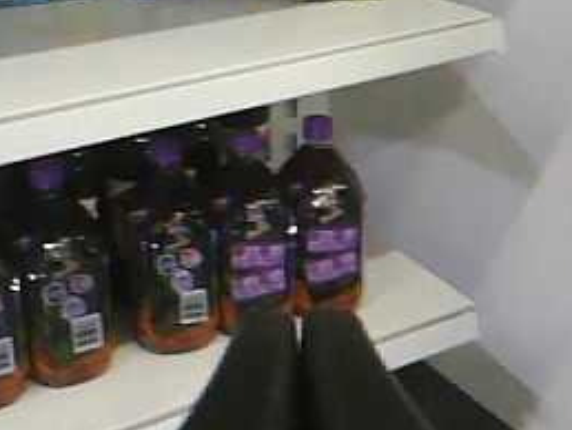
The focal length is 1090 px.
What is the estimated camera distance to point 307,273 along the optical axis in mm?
1096

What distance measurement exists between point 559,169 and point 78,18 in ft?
2.01

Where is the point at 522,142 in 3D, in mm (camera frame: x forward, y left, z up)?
(1353, -295, 89)

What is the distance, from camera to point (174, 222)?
1.02m

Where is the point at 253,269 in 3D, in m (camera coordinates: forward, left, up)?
(1.062, 0.030, -0.053)

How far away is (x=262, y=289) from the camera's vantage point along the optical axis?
3.532 feet

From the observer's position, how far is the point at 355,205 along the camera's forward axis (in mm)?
1093

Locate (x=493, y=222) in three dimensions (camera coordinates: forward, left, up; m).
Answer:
(1.441, -0.274, -0.011)

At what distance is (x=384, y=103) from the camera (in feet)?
5.10

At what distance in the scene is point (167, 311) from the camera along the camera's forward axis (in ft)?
3.42

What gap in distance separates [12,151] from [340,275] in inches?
16.15

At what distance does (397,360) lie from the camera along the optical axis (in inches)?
44.33

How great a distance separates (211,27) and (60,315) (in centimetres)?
29.6

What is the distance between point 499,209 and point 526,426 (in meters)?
0.30

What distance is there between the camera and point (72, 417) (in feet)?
3.19

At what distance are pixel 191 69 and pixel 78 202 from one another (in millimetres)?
209

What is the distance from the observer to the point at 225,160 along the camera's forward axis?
1.10m
